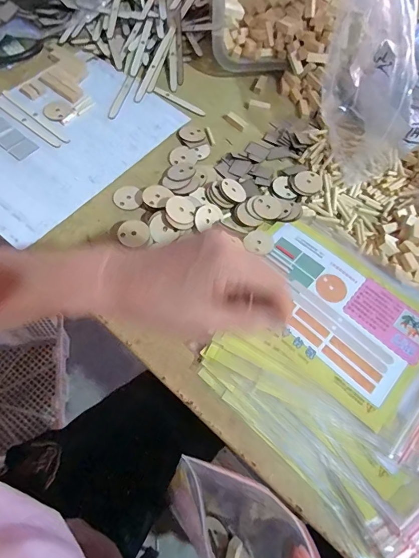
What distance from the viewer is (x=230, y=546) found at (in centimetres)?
38.9

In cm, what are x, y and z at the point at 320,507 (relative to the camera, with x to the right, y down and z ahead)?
(9.8, 20.1, 31.7)

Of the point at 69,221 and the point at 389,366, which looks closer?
the point at 389,366

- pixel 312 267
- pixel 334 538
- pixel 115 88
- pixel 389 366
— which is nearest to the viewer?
pixel 334 538

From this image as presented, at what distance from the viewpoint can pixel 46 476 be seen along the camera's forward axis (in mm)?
407

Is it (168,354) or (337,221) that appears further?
(337,221)

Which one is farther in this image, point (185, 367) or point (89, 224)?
point (89, 224)

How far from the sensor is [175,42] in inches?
21.16

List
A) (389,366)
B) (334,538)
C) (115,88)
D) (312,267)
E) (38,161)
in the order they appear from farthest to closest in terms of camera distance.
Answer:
(115,88) > (38,161) > (312,267) > (389,366) > (334,538)

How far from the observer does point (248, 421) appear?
0.340 m

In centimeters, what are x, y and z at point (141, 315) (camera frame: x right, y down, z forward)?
(-4.6, 2.4, 24.2)

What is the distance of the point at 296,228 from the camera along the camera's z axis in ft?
1.421

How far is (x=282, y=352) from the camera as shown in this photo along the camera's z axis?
35.9cm

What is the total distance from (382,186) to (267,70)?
0.814ft

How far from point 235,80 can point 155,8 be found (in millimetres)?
167

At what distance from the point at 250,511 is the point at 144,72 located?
1.937ft

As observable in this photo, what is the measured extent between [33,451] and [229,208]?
0.375m

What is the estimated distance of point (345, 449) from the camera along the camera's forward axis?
1.080 feet

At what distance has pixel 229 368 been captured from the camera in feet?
1.164

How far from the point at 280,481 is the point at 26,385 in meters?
0.972

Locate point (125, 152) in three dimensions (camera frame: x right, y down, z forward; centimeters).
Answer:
(-10.9, -16.5, 46.8)

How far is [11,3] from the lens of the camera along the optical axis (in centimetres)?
52.6

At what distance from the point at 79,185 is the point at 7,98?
184 mm
